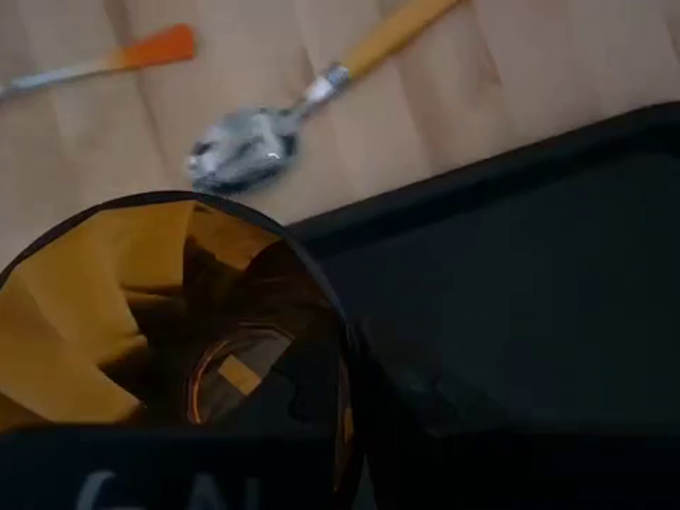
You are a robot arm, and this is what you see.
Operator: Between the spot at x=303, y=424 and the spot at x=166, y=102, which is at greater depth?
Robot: the spot at x=166, y=102
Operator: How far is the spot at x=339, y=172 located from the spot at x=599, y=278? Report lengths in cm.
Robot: around 14.3 centimeters
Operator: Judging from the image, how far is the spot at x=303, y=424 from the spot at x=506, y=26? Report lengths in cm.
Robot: around 25.8 centimeters
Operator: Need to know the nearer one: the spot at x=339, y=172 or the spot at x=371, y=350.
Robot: the spot at x=371, y=350
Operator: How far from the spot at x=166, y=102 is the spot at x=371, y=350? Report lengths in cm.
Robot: around 20.6 centimeters
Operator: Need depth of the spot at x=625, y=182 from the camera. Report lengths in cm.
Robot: around 23.5 centimeters
